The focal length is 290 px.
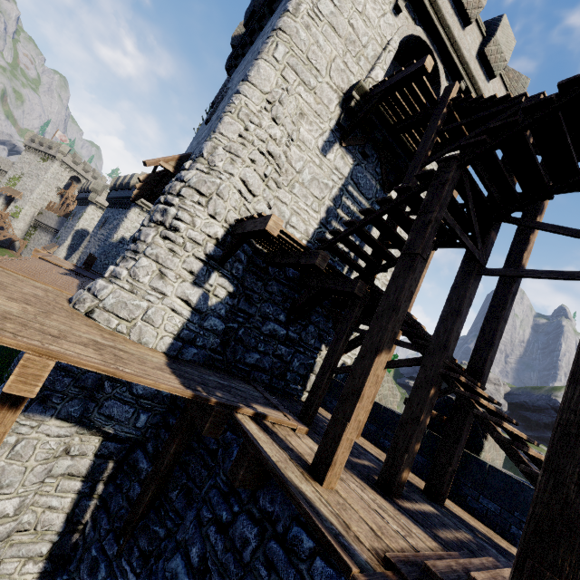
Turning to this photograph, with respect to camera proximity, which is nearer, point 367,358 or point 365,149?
point 367,358

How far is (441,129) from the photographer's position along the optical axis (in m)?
7.68

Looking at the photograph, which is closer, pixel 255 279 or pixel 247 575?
pixel 247 575

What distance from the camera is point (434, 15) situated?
10.5m

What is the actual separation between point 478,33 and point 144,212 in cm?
3013

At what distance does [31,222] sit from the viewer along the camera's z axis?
191 ft

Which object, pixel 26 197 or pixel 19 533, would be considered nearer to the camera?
pixel 19 533

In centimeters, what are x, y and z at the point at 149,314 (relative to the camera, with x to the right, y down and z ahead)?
(-301, 51, 620)

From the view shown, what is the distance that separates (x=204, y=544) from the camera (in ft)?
13.2

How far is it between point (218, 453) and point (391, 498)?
293 cm

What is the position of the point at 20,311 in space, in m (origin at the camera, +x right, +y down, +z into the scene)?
(-4.19, 0.33, 4.51)

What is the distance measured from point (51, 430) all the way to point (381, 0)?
14.8m

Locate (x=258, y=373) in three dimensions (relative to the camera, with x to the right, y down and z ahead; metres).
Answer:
(-0.87, 2.33, 8.05)

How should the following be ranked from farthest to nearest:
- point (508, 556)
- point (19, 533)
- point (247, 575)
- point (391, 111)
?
point (391, 111) → point (19, 533) → point (508, 556) → point (247, 575)

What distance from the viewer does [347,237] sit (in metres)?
6.08

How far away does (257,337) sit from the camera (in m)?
8.02

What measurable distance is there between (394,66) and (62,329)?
1454 cm

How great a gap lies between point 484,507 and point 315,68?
11549 millimetres

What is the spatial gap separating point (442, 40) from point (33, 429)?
16586mm

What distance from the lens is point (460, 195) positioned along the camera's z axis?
5.14m

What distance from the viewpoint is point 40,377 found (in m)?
3.43

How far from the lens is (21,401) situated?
3.75 meters

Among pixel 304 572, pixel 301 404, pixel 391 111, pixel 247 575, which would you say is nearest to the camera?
pixel 304 572
